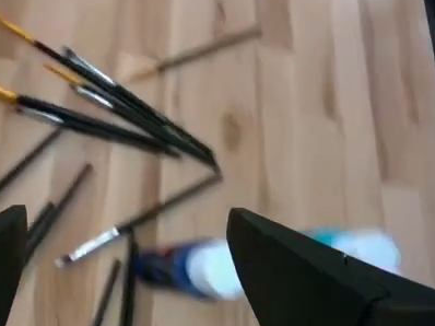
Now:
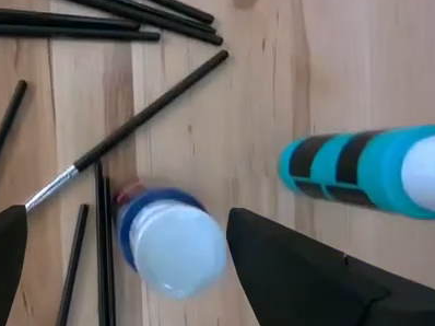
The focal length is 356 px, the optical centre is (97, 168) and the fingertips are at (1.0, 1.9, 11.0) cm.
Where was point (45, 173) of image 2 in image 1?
[91, 233]
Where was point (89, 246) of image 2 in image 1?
[116, 295]
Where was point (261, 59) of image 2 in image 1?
[240, 183]
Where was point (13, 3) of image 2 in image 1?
[88, 111]
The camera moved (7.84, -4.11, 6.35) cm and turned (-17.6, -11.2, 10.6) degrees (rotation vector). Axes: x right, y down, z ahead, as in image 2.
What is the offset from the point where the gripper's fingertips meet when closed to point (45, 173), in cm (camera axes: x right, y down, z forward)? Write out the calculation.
In image 1: (91, 233)
Lens distortion: small
With the camera's turn undone = (91, 233) rotated by (17.6, 11.2, -10.6) degrees = (163, 117)
Parallax in x = 163 - 45 = 118 px
Pixels from centre = 163 - 97 = 66 px
Depth = (focal length · move right - pixels from centre · move ahead) / parallax = (356 · 7.84 - 66 · 6.35) / 118 = (2791.04 - 419.1) / 118 = 2371.94 / 118 = 20.1 cm
Right of the camera = (x - centre x) · depth / focal length = (45 - 97) · 20.1 / 356 = -2.9 cm
Down from the camera = (y - centre y) · depth / focal length = (173 - 168) · 20.1 / 356 = 0.3 cm
From the fingertips = (right, down, depth) - fingertips = (-2.9, 0.3, 20.1) - (1.0, 1.9, 11.0) = (-3.9, -1.6, 9.1) cm
Would the fingertips close on that exact spot? no
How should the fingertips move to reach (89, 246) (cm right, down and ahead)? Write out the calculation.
In image 1: (116, 295)
Lens distortion: small
With the camera's turn undone = (116, 295) rotated by (17.6, 11.2, -10.6) degrees = (197, 171)
Parallax in x = 197 - 89 = 108 px
Pixels from centre = 197 - 97 = 100 px
Depth = (focal length · move right - pixels from centre · move ahead) / parallax = (356 · 7.84 - 100 · 6.35) / 108 = (2791.04 - 635) / 108 = 2156.04 / 108 = 20.0 cm
Right of the camera = (x - centre x) · depth / focal length = (89 - 97) · 20.0 / 356 = -0.4 cm
Down from the camera = (y - centre y) · depth / focal length = (246 - 168) · 20.0 / 356 = 4.4 cm
From the fingertips = (right, down, depth) - fingertips = (-0.4, 4.4, 20.0) - (1.0, 1.9, 11.0) = (-1.4, 2.5, 9.0) cm
Would the fingertips close on that exact spot? no
